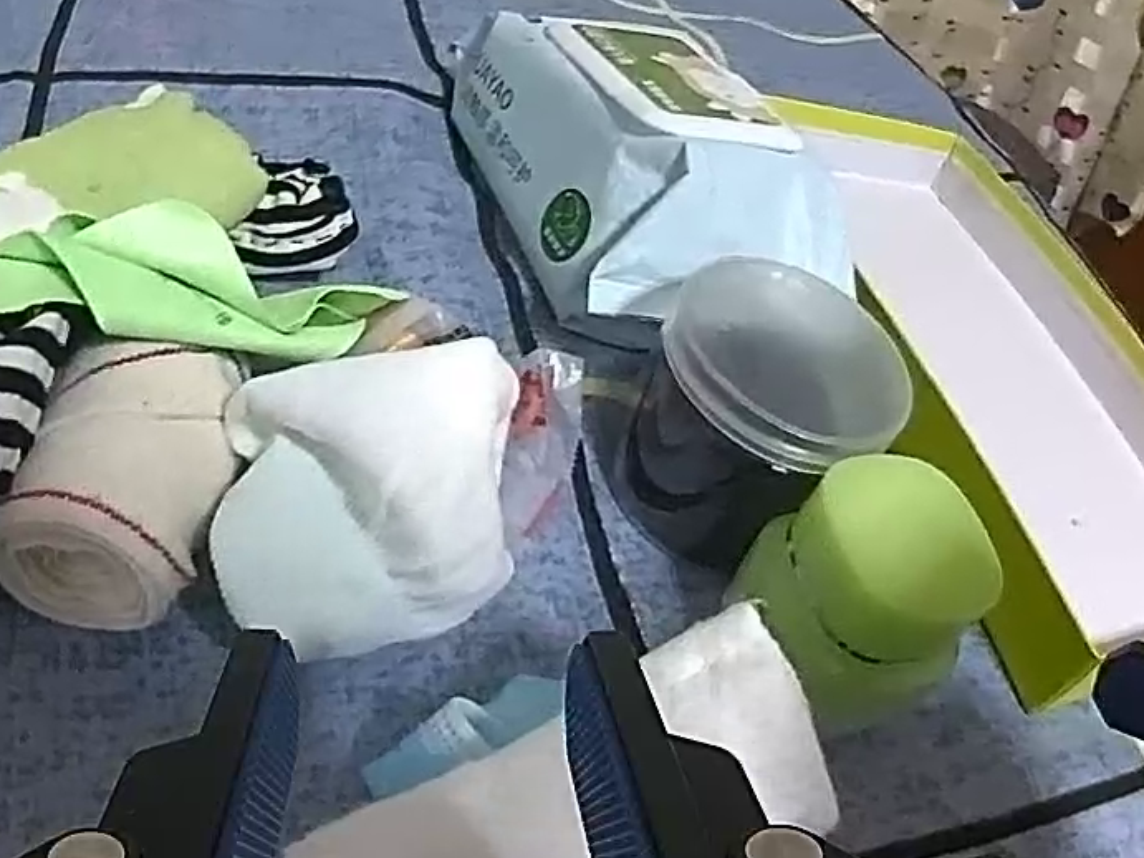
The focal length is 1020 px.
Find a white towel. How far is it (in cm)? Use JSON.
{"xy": [93, 535], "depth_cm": 19.3}
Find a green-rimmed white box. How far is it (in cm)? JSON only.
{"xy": [1113, 506], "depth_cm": 32.8}
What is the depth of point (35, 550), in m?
0.20
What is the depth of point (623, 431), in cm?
30.1
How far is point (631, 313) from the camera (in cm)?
29.4
